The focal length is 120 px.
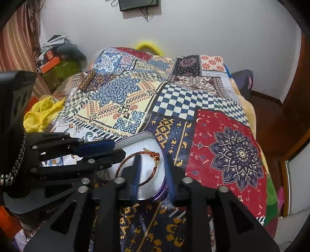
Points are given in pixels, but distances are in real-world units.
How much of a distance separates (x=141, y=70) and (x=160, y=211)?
1.641 ft

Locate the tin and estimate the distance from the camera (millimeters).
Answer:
[143,136], 176 millimeters

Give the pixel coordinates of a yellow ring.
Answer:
(148, 45)

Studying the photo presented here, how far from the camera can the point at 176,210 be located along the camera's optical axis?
0.395 ft

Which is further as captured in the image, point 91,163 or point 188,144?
point 188,144

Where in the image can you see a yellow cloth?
(41,114)

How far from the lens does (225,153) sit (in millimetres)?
158

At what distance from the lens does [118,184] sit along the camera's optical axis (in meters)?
0.07

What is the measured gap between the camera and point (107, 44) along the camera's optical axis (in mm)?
1117

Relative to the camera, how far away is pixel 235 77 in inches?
37.11

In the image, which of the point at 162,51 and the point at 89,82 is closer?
the point at 89,82

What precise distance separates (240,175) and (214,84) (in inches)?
15.45

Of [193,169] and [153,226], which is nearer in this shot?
[153,226]

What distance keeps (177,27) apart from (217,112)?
1.16 m

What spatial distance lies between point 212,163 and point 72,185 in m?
0.17

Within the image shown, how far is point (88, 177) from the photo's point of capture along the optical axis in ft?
0.28

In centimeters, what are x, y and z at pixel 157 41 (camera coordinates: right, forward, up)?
(7.2, 103.2, 92.1)

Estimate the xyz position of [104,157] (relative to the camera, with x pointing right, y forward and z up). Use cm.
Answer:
(-5.1, 12.1, -3.1)

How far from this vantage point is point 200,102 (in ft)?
0.86

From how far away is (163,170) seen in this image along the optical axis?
0.13m
